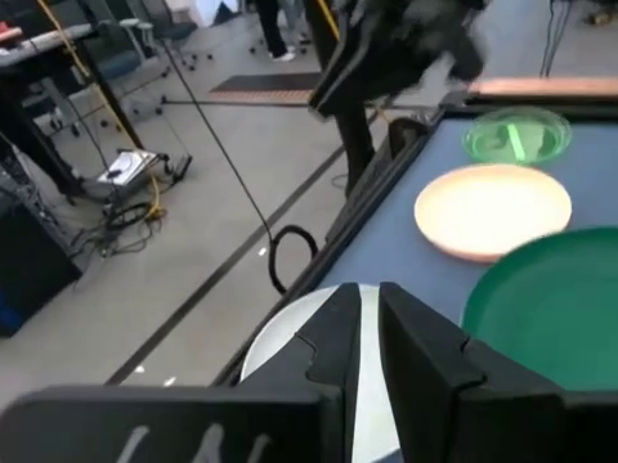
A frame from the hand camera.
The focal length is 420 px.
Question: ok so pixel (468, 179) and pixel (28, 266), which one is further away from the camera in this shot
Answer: pixel (28, 266)

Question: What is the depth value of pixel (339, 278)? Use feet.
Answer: 1.7

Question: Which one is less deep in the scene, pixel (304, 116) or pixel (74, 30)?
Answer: pixel (74, 30)

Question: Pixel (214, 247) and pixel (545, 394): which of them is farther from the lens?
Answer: pixel (214, 247)

